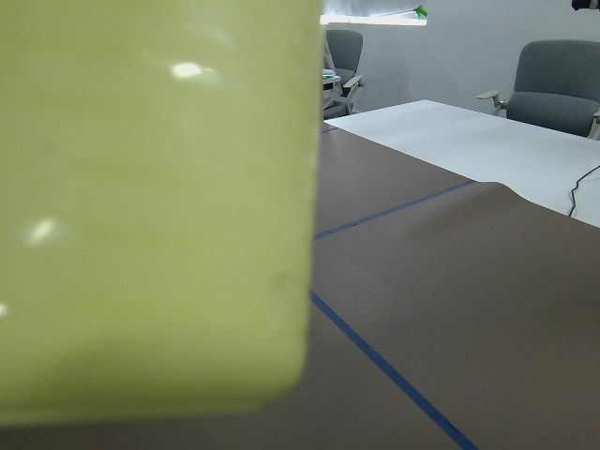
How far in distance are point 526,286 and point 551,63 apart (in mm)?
2082

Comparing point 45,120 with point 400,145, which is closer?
point 45,120

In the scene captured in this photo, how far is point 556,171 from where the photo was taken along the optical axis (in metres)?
1.025

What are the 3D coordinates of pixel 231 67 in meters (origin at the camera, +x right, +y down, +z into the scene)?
(-0.022, -0.050, 0.138)

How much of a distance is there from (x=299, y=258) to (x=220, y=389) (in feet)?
0.152

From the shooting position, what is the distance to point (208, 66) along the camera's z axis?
0.133 metres

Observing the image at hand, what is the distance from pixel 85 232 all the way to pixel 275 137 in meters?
0.066

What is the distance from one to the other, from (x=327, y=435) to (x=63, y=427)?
215 mm

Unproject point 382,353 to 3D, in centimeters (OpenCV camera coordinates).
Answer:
(7.6, 12.2, 40.5)

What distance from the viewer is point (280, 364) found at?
4.82 inches

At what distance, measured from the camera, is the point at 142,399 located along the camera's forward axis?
0.110 meters

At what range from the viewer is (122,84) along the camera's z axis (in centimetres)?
11.8

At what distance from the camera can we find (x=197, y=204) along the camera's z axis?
12.1 centimetres

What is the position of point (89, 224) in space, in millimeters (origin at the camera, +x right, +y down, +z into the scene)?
(-54, 0, 110)

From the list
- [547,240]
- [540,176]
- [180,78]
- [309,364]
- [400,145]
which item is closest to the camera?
[180,78]

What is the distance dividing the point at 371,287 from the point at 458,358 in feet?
0.420

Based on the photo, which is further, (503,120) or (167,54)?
(503,120)

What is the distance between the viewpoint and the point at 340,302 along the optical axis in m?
0.474

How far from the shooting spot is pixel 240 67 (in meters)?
0.140

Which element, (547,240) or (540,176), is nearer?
(547,240)

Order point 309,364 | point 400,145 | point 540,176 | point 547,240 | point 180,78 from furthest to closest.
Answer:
point 400,145 → point 540,176 → point 547,240 → point 309,364 → point 180,78

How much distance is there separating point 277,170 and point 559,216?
23.93 inches

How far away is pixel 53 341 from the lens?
4.00 inches
